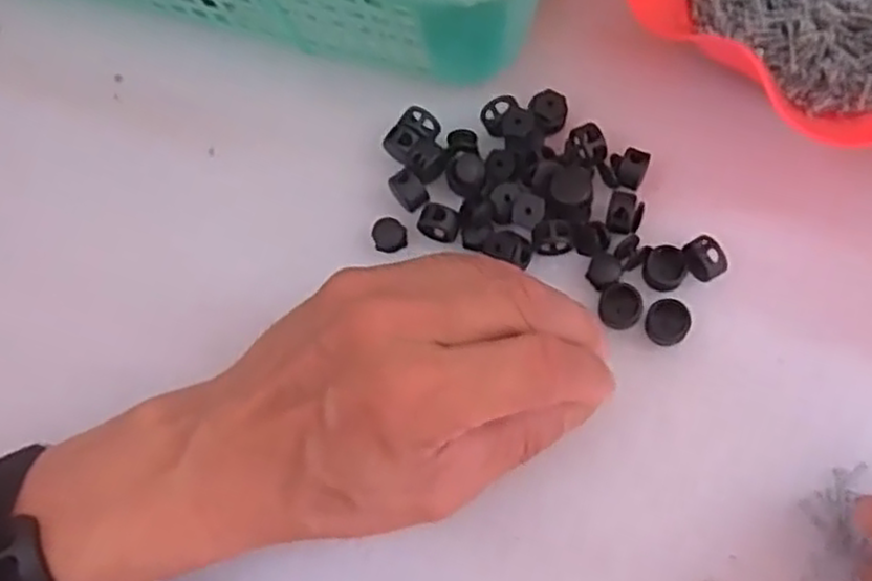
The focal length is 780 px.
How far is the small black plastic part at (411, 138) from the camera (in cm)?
33.3
